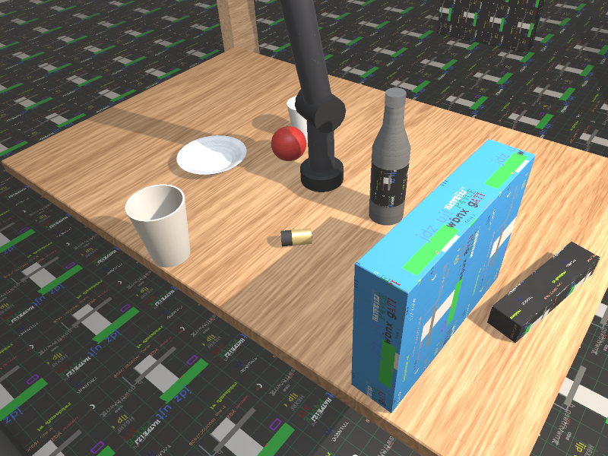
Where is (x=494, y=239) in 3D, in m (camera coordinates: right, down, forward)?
(0.240, 0.015, 0.632)

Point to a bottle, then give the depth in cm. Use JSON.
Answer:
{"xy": [390, 163], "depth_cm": 77.0}

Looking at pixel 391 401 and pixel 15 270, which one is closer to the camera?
pixel 391 401

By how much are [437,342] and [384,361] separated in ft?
0.376

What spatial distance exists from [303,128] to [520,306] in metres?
0.561

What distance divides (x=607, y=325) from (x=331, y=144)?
1173 mm

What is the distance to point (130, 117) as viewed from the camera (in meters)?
1.181

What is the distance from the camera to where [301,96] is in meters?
0.850

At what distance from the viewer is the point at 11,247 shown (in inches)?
75.71

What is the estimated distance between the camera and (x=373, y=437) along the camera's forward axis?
1.304m

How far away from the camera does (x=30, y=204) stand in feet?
6.946

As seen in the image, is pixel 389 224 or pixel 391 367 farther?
pixel 389 224

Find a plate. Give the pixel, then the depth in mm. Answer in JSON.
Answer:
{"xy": [211, 155], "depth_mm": 1036}

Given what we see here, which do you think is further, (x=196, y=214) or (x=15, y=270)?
(x=15, y=270)

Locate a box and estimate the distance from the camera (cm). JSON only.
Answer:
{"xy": [433, 270], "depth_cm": 48.7}

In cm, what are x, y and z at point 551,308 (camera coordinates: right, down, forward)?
(34.5, 11.3, 69.8)

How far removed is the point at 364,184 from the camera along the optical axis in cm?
94.5

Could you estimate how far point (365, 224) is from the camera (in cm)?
86.0

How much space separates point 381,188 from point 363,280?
342mm

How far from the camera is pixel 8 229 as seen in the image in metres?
2.001
